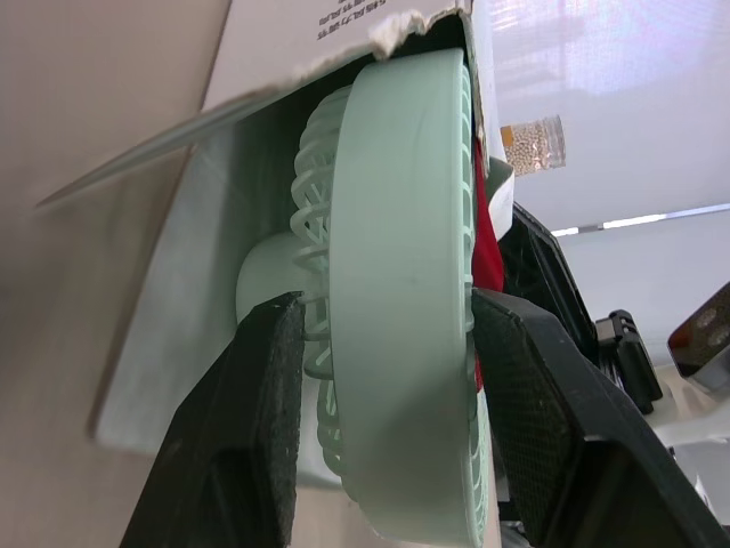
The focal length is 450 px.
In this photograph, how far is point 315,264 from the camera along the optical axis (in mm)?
93

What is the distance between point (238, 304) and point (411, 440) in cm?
8.6

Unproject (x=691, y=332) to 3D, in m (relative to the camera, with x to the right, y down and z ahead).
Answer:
(0.140, 0.025, 0.191)

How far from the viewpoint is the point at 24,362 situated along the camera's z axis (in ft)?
0.29

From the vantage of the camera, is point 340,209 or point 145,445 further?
point 145,445

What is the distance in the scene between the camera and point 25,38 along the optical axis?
0.10 metres

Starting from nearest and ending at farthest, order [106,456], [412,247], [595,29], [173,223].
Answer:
[412,247]
[106,456]
[173,223]
[595,29]

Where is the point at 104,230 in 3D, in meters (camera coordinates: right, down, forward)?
(-0.065, -0.011, 0.111)

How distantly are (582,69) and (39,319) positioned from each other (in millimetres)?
991

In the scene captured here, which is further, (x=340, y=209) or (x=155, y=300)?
(x=155, y=300)

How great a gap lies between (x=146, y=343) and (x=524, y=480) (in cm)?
9.7

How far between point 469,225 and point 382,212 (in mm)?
16

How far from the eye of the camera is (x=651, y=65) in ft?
2.79

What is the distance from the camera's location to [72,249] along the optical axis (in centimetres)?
10.3

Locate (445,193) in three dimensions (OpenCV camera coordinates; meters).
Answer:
(0.014, -0.015, 0.082)

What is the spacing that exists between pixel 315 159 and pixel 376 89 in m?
0.02

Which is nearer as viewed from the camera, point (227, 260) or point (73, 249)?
point (73, 249)

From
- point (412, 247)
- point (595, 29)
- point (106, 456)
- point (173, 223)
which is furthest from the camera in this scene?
point (595, 29)

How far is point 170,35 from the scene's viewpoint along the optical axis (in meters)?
0.14

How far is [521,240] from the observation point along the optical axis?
7.41 inches

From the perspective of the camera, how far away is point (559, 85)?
889mm

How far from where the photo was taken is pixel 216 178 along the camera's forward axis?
0.488 ft
